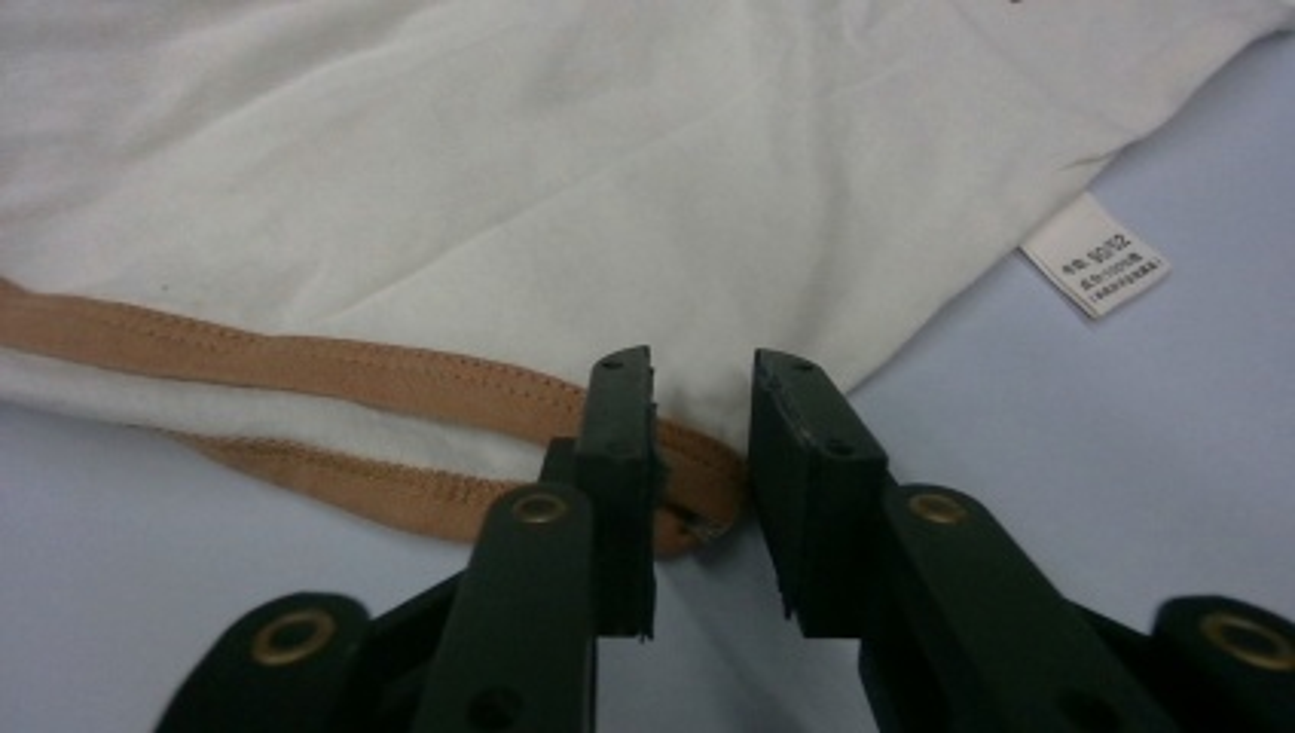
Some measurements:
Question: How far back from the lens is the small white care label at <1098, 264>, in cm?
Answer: It's about 14.2 centimeters away.

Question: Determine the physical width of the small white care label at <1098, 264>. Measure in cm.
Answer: 2.3 centimeters wide.

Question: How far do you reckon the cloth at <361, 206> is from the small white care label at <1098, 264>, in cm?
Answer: That's roughly 16.3 centimeters.

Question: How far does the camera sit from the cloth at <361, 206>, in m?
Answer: It's roughly 0.151 meters from the lens.

